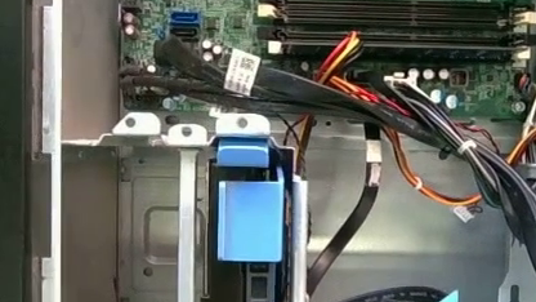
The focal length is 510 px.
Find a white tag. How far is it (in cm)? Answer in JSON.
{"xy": [244, 71], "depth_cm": 23.1}
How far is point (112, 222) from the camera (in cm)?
30.5
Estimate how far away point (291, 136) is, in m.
0.262
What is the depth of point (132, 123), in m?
0.166
